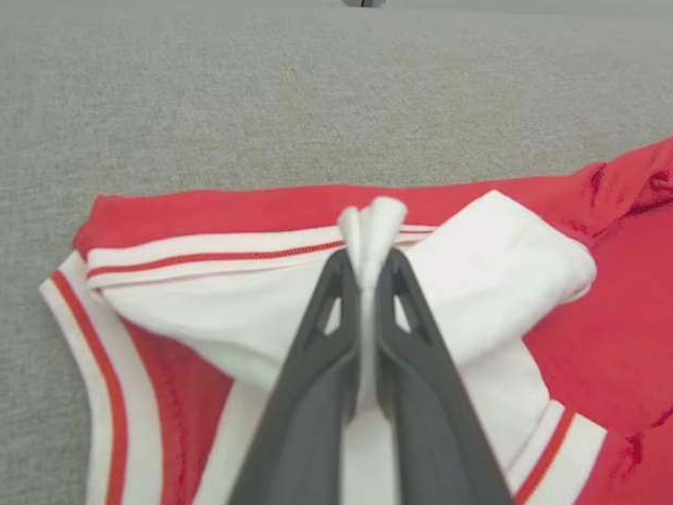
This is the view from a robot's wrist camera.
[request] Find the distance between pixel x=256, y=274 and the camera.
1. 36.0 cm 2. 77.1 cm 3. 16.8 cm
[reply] 3.
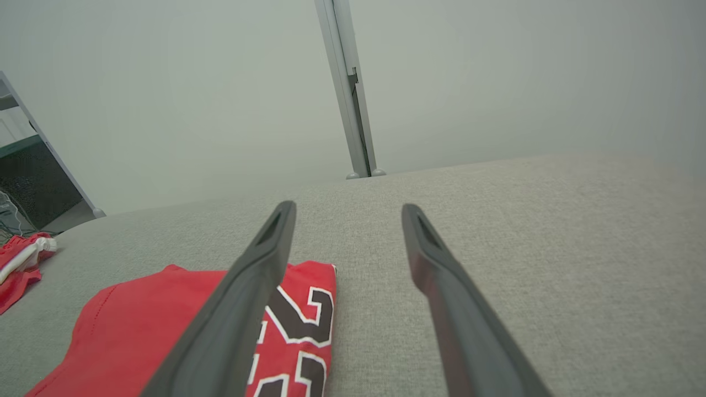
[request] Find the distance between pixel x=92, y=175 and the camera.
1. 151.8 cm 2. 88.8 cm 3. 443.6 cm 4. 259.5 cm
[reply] 2.
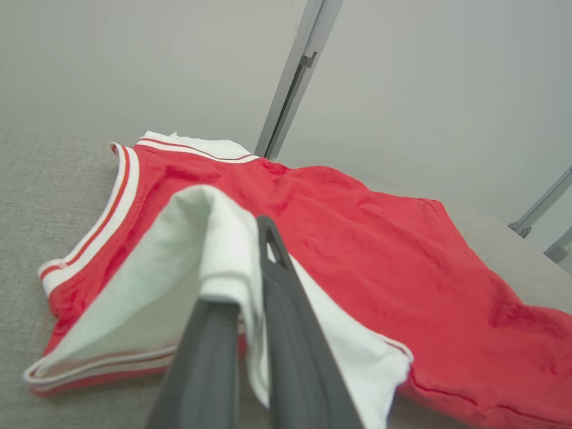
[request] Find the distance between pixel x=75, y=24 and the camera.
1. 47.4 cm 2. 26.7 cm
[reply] 1.
